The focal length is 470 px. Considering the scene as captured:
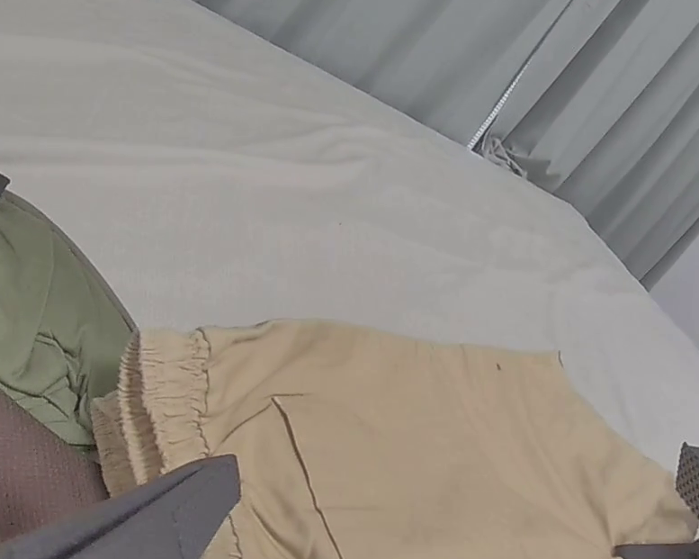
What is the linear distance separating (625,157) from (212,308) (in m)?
1.680

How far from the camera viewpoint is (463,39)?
1.121m

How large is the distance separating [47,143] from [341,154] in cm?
42.9

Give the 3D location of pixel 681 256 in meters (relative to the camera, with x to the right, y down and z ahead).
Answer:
(1.577, -0.083, 1.881)

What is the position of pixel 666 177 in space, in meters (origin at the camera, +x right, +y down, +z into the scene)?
(1.288, -0.403, 1.602)

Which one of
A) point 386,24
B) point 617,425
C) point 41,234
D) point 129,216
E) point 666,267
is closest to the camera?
point 41,234

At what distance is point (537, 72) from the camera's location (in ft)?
4.005

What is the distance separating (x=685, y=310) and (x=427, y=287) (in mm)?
1986

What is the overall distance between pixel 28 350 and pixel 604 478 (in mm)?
434

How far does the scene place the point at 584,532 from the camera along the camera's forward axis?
0.313 metres

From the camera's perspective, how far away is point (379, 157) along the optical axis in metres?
0.787

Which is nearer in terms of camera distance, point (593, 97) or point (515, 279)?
point (515, 279)

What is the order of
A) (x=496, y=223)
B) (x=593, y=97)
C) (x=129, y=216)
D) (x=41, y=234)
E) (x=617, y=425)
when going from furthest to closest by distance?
(x=593, y=97) > (x=496, y=223) > (x=617, y=425) > (x=129, y=216) > (x=41, y=234)

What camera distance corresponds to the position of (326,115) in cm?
81.7

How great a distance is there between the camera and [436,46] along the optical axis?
112.8 cm

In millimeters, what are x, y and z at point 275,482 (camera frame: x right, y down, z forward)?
(-34, 88, 200)

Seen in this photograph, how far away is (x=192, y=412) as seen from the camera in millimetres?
191

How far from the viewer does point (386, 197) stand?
26.30 inches

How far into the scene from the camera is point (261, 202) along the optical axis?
18.64 inches

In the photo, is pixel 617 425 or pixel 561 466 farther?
pixel 617 425

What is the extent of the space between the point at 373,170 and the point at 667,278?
1.931m

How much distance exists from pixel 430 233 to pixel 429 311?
7.61 inches

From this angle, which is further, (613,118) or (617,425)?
(613,118)
